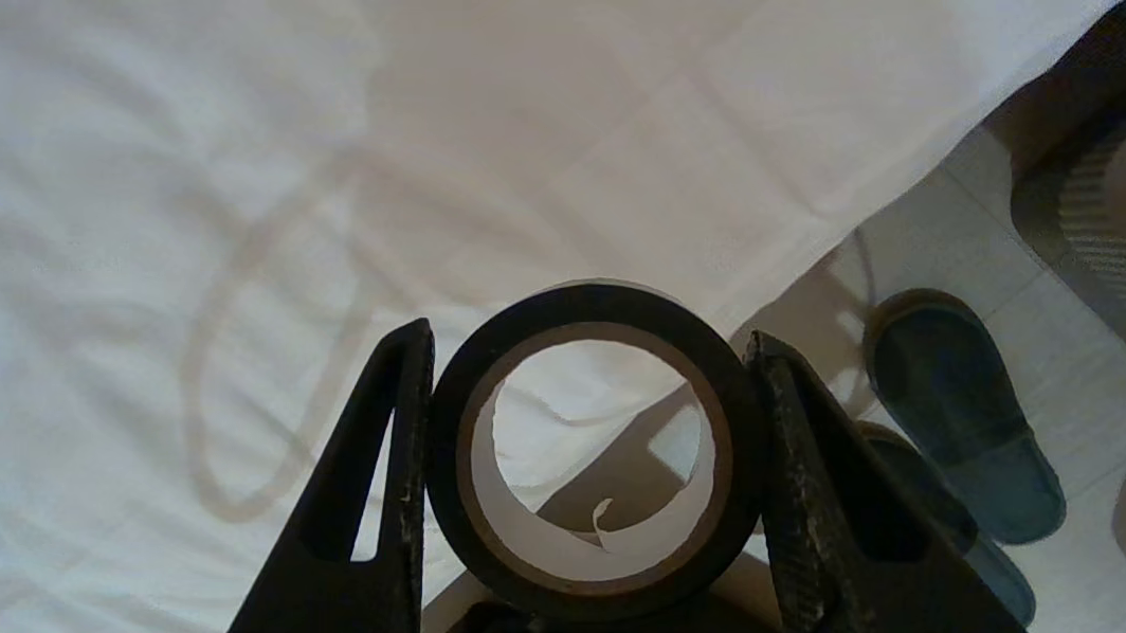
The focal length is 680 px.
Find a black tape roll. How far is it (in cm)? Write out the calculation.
Location: (587, 310)
Opposite edges: (588, 620), (606, 284)
Apparent size = √((606 − 588)² + (620 − 284)²) = 336 px
True size ≈ 4.5 cm
Depth = focal length × true size / apparent size = 680 × 4.5 / 336 = 9.1 cm
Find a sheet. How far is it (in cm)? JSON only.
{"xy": [187, 186], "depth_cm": 18.4}
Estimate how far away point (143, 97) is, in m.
0.18
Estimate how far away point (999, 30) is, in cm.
15.6
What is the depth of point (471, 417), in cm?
9.3
